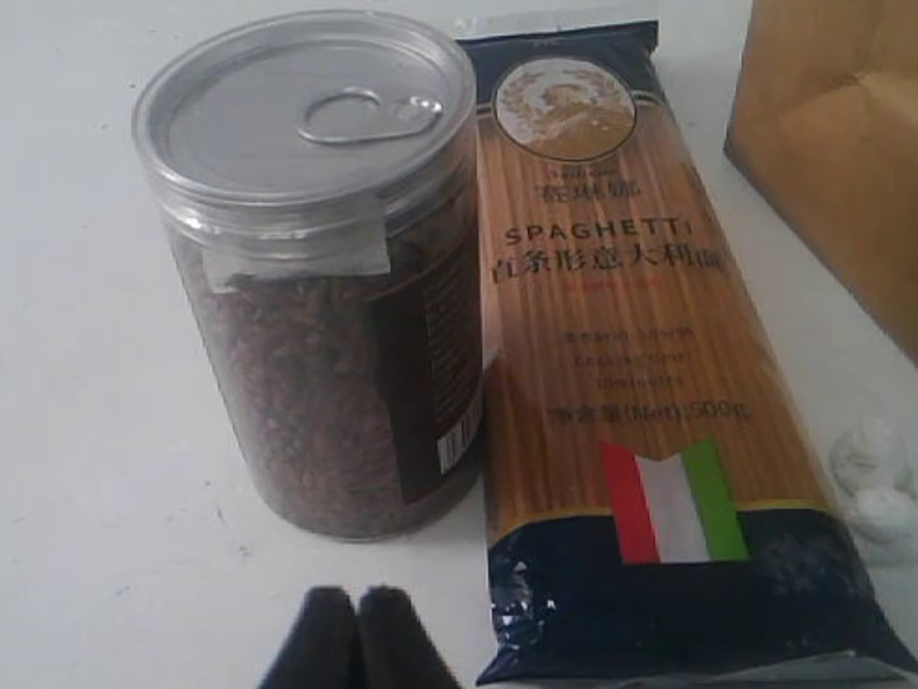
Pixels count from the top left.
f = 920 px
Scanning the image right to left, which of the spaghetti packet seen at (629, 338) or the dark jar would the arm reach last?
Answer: The dark jar
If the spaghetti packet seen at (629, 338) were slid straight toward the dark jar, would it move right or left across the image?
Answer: Left
